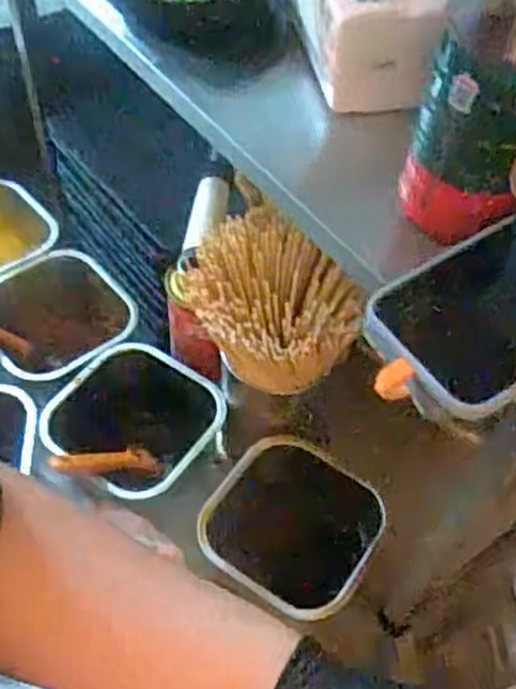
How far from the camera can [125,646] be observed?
0.380 meters

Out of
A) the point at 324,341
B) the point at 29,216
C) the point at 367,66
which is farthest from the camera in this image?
the point at 29,216

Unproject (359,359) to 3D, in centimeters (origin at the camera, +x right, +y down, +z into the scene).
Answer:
(8.3, 1.2, 63.4)

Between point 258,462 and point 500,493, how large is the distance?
8.28 inches

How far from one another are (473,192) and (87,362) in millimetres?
393

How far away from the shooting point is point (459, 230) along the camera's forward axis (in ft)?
1.451

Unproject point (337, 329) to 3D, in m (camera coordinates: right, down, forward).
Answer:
(0.057, -0.011, 0.557)

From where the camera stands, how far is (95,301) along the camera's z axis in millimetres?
806

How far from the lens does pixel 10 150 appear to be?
0.857 metres

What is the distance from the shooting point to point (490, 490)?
0.665 m

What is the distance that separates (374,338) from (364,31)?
19.7 cm

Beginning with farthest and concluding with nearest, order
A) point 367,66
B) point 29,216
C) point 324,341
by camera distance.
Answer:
point 29,216
point 324,341
point 367,66

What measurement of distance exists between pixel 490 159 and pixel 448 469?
1.056 ft

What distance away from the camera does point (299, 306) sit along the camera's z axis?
56.7 cm

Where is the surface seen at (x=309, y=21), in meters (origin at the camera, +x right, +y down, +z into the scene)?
(0.032, -0.200, 0.487)

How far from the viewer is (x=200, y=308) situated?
561 mm

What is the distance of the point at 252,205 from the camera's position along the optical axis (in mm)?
617

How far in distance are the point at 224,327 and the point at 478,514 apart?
28.5 centimetres

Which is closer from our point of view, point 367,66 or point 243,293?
point 367,66

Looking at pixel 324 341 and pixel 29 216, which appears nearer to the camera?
pixel 324 341

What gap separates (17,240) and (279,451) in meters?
0.376

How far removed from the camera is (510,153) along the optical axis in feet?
1.325
